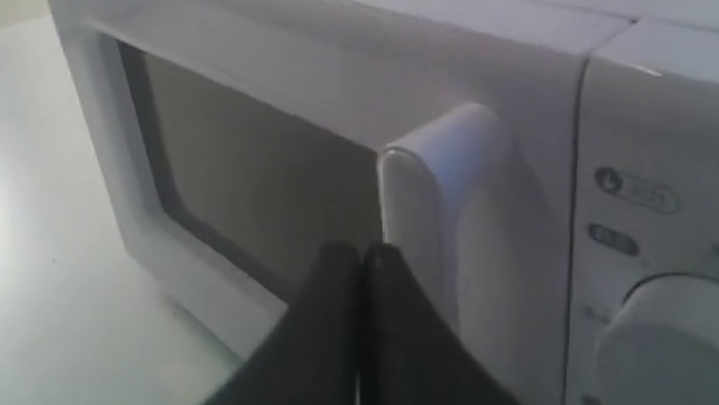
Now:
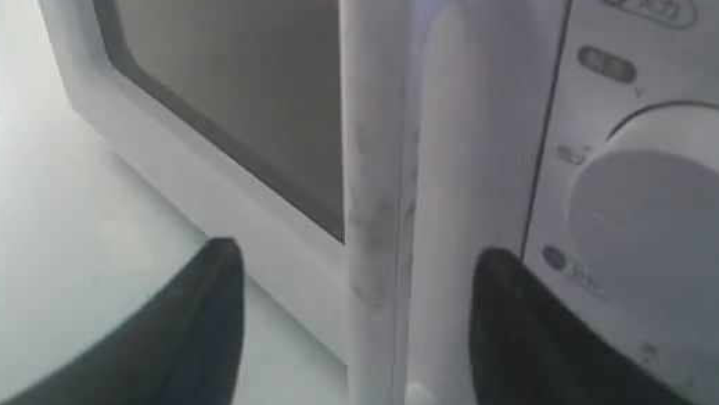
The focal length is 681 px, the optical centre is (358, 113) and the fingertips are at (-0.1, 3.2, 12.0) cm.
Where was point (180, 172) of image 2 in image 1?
[235, 314]
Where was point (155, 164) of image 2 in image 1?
[210, 306]
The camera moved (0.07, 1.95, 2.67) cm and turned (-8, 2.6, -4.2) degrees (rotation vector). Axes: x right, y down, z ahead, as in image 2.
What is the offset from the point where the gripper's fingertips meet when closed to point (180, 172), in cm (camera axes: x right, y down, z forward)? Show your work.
Match in image 1: (235, 314)
Lens distortion: small
With the camera's turn undone = (235, 314) rotated by (8, -2.6, 4.2) degrees = (196, 205)
Disparity in y = 205 - 172 = 33 px
Pixels from centre = 205 - 113 = 92 px
Depth = (focal length * move down - pixels from centre * move ahead) / disparity = (681 * 1.95 - 92 * 2.67) / 33 = (1327.95 - 245.64) / 33 = 1082.31 / 33 = 32.8 cm
Right of the camera = (x - centre x) * depth / focal length = (180 - 358) * 32.8 / 681 = -8.6 cm
Down from the camera = (y - centre y) * depth / focal length = (172 - 113) * 32.8 / 681 = 2.8 cm
Offset = (right, down, depth) - fingertips = (-8.6, 2.8, 32.8) - (-0.1, 3.2, 12.0) = (-8.5, -0.4, 20.8) cm
Between the fingers? no
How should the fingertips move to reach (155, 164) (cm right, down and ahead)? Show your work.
Match in image 1: (210, 306)
Lens distortion: small
With the camera's turn undone = (210, 306) rotated by (8, -2.6, 4.2) degrees = (172, 196)
Disparity in y = 196 - 164 = 32 px
Pixels from centre = 196 - 113 = 83 px
Depth = (focal length * move down - pixels from centre * move ahead) / disparity = (681 * 1.95 - 83 * 2.67) / 32 = (1327.95 - 221.61) / 32 = 1106.34 / 32 = 34.6 cm
Right of the camera = (x - centre x) * depth / focal length = (155 - 358) * 34.6 / 681 = -10.3 cm
Down from the camera = (y - centre y) * depth / focal length = (164 - 113) * 34.6 / 681 = 2.6 cm
Offset = (right, down, depth) - fingertips = (-10.3, 2.6, 34.6) - (-0.1, 3.2, 12.0) = (-10.2, -0.6, 22.6) cm
Between the fingers? no
